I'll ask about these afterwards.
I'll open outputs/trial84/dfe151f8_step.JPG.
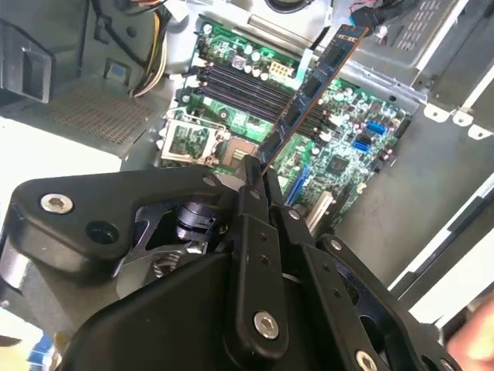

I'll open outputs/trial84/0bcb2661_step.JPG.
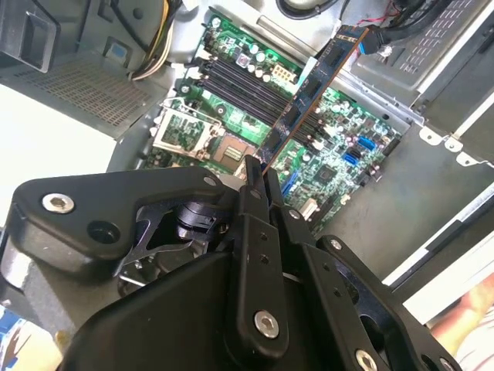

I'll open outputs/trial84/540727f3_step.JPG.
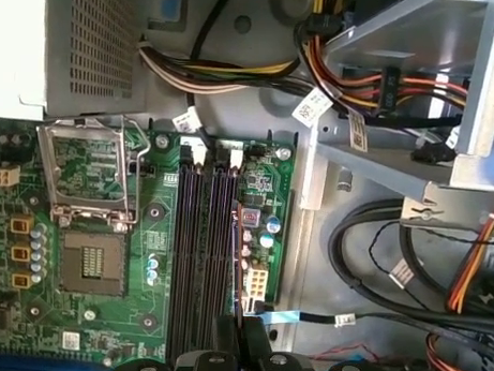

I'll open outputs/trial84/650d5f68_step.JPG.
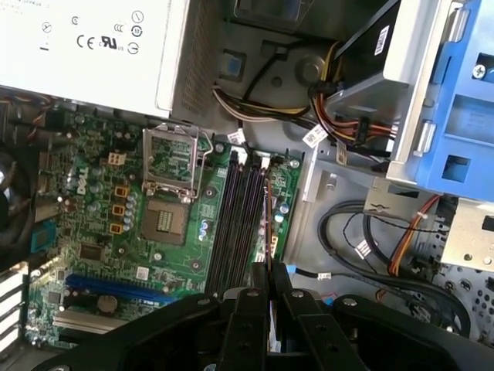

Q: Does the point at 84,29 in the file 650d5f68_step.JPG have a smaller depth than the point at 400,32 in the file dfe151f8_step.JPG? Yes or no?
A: Yes.
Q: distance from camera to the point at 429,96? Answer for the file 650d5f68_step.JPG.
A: 13.8 cm.
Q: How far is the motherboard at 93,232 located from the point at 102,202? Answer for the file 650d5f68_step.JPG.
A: 3.4 cm.
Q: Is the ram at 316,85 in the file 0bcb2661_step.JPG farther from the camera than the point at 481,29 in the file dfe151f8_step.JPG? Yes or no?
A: No.
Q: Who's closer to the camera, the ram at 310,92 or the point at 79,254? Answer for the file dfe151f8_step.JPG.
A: The point at 79,254.
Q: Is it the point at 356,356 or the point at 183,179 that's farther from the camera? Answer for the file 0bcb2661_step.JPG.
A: The point at 183,179.
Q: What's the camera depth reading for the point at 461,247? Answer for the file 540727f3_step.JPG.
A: 28.4 cm.
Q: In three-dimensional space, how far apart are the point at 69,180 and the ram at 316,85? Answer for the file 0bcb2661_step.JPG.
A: 11.2 cm.
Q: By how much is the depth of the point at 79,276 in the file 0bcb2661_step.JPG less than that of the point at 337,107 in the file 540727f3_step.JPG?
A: 17.2 cm.
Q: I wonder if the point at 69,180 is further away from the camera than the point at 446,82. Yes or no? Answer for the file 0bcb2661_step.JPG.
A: No.
